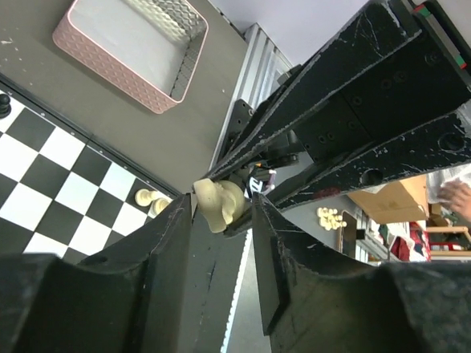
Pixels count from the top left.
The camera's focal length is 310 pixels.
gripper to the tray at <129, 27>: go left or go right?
Left.
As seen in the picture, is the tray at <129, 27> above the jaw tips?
Yes.
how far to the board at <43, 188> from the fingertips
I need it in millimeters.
246mm.
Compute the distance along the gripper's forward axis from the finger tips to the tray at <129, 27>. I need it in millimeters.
357mm.
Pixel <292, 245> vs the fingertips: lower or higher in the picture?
Lower.
